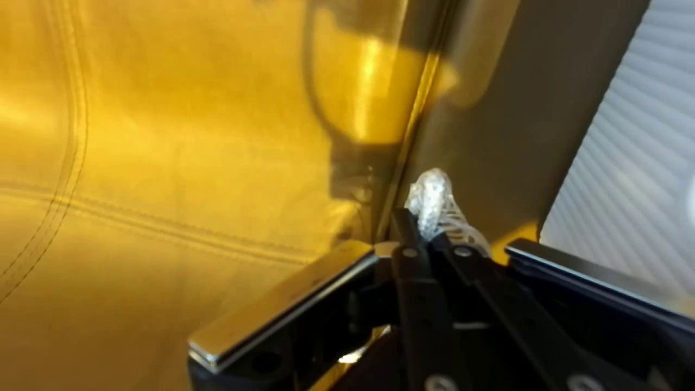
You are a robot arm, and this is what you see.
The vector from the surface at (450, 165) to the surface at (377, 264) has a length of 4.7 inches.
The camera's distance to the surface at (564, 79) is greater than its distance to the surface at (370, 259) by 2.9 inches.
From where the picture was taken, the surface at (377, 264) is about 4.8 inches away.
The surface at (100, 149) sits 10.0 inches from the camera.
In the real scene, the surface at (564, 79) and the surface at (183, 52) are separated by 7.9 inches, point to point.
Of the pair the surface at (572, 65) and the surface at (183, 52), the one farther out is the surface at (183, 52).
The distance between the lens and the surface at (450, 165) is 8.8 inches.
